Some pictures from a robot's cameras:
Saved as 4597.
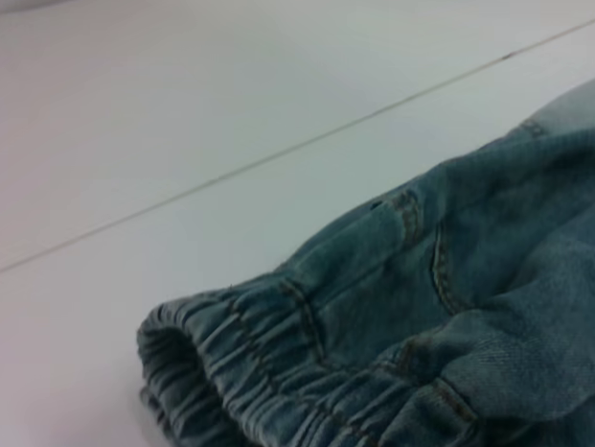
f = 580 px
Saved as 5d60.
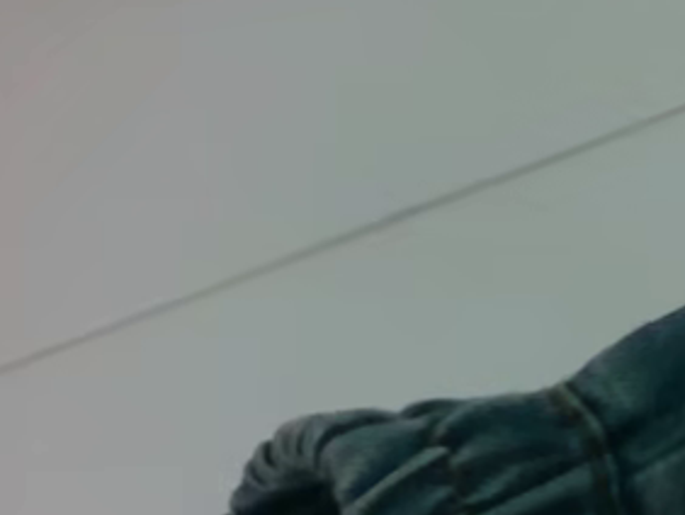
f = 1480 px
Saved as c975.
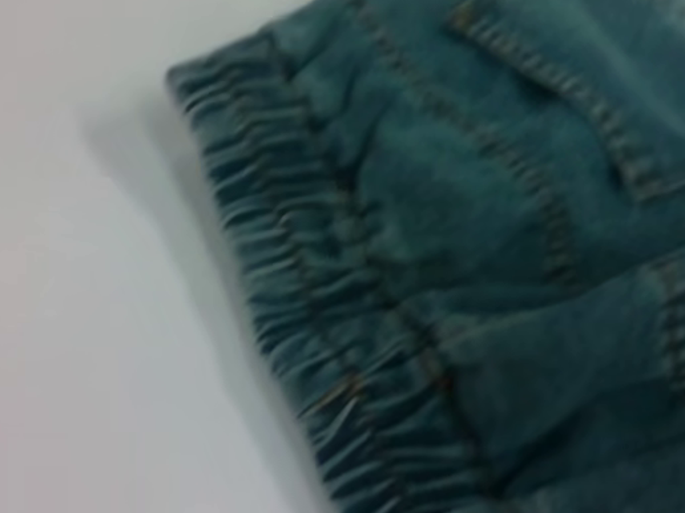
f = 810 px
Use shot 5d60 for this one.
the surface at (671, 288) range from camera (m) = 0.36
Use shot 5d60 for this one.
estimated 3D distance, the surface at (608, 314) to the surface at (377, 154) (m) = 0.11
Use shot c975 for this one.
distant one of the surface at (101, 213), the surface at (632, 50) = surface at (632, 50)
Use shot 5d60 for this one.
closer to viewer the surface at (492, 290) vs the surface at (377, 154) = surface at (492, 290)
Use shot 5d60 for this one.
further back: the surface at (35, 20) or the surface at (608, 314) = surface at (35, 20)
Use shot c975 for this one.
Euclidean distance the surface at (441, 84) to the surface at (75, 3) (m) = 0.15
